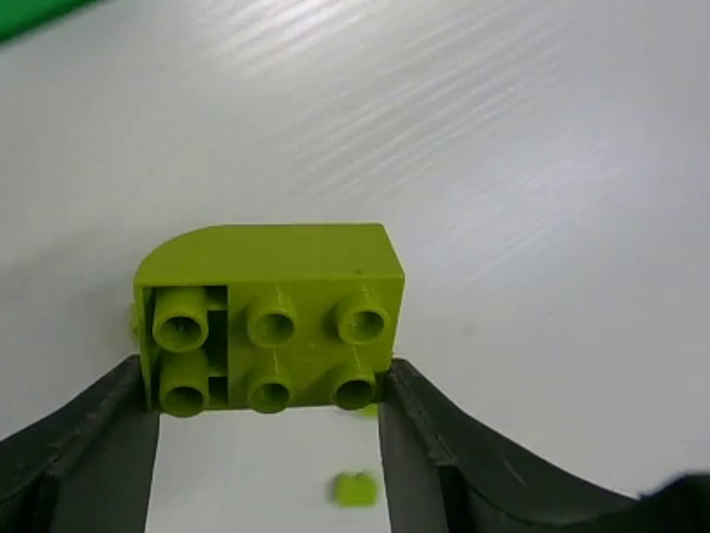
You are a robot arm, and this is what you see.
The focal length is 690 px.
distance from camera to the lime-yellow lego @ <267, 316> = 12 centimetres
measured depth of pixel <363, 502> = 27 centimetres
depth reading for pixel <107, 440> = 10 centimetres
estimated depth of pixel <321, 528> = 27 centimetres
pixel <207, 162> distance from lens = 23 centimetres
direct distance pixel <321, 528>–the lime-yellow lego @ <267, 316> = 18 centimetres
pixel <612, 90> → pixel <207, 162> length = 16 centimetres
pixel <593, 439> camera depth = 31 centimetres
